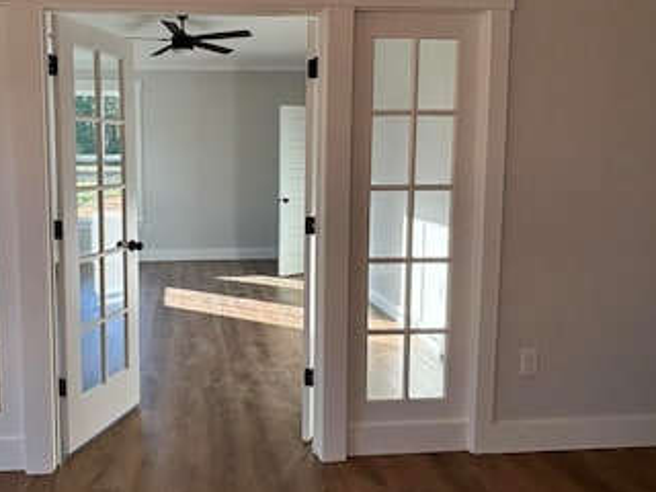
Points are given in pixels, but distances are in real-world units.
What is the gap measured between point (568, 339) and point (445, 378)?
1.94ft

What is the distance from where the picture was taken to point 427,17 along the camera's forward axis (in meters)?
2.78

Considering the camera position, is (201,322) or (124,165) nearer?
(124,165)

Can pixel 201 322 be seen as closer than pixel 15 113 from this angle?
No

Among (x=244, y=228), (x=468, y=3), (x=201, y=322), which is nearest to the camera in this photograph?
(x=468, y=3)

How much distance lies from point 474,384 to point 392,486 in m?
0.63

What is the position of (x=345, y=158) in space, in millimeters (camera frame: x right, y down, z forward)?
(63, -385, 2745)

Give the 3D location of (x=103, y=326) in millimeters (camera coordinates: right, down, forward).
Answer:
(-1126, 404, 2997)

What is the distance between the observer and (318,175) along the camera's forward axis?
2.77m

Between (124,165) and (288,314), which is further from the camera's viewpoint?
(288,314)

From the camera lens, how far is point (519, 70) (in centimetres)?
287

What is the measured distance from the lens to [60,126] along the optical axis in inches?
100

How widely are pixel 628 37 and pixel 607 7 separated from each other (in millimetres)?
167

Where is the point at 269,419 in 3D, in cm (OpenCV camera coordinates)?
(-32, 90, 330)

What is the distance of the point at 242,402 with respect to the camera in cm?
348

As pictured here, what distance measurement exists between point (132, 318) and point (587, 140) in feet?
7.77

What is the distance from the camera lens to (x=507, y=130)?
2.90 metres

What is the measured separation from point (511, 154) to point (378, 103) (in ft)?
2.10

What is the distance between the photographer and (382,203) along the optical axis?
114 inches

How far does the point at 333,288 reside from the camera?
2.83 meters

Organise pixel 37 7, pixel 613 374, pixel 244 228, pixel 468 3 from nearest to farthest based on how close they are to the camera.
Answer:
pixel 37 7 < pixel 468 3 < pixel 613 374 < pixel 244 228

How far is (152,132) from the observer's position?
7175 mm

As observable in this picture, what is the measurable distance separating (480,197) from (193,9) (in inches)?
59.7
